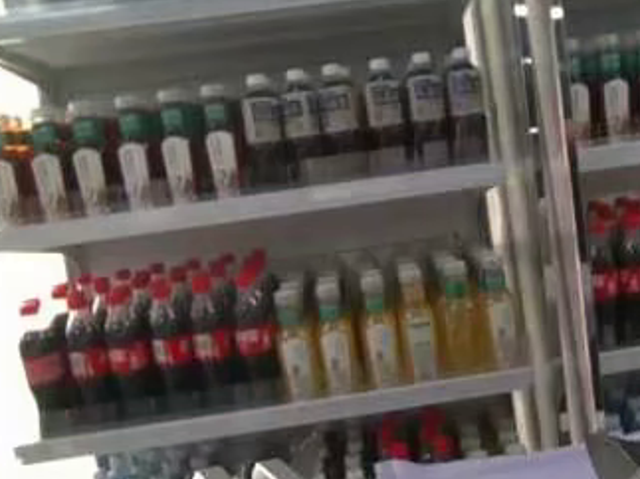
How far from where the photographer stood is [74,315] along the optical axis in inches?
46.35

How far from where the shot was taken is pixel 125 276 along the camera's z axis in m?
1.371

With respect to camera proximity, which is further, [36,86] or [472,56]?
[36,86]

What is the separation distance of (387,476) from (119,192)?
2.553ft

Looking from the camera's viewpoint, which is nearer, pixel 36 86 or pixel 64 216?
pixel 64 216

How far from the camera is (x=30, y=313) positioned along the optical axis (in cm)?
117.8

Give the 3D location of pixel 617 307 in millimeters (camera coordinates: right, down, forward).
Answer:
(532, 121, 1104)

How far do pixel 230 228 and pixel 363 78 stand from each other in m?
0.482

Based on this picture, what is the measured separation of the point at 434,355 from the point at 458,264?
164 mm

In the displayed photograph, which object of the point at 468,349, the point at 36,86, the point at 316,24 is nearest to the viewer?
the point at 468,349

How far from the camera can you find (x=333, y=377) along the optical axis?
1124 millimetres

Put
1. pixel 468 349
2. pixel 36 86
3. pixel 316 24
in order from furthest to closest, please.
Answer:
pixel 36 86 → pixel 316 24 → pixel 468 349

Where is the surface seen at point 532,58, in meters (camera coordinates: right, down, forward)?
(0.322, -0.274, 0.975)

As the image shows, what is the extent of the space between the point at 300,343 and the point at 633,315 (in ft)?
1.941

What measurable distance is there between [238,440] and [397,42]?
35.19 inches

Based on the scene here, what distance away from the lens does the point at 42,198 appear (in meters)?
1.179

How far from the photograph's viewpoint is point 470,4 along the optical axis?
121.7 centimetres

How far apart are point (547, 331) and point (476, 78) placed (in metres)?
0.454

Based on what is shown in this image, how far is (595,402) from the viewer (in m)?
0.988

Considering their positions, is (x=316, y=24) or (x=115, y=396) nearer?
(x=115, y=396)

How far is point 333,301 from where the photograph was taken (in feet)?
3.706

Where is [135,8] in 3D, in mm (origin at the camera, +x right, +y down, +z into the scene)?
(-295, -376, 1155)

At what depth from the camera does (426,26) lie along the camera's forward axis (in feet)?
4.494
